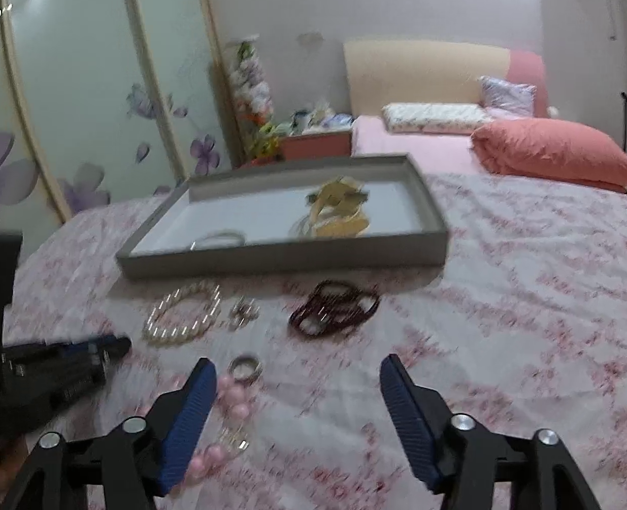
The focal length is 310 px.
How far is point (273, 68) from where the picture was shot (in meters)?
1.933

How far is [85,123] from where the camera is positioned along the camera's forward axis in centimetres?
90.9

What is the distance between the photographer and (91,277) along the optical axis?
1.058 ft

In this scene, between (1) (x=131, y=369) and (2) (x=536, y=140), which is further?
(2) (x=536, y=140)

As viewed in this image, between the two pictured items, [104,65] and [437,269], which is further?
[104,65]

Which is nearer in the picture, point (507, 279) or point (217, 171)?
point (507, 279)

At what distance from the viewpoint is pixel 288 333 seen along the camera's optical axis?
214 mm

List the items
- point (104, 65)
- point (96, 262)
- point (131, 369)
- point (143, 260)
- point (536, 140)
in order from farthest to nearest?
1. point (104, 65)
2. point (536, 140)
3. point (96, 262)
4. point (143, 260)
5. point (131, 369)

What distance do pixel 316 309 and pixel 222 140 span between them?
208.0cm

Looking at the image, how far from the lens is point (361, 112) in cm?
197.2

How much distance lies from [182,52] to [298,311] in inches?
75.95

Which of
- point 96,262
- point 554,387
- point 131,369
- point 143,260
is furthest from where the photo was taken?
point 96,262

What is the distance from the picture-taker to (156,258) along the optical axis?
0.273 meters

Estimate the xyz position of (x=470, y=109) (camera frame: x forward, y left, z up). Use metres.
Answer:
(1.646, -0.989, 0.933)

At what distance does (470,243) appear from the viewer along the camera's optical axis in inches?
10.66

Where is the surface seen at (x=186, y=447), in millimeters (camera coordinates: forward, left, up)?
(74, 37, -56)

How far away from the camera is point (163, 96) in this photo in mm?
1328

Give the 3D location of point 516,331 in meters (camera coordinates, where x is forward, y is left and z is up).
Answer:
(0.181, -0.142, -0.050)

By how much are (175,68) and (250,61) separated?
53.4 centimetres

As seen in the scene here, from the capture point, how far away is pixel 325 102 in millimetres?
2003

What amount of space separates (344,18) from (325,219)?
2.088 m

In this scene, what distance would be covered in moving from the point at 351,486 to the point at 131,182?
1439 millimetres

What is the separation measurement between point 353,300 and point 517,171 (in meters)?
1.063
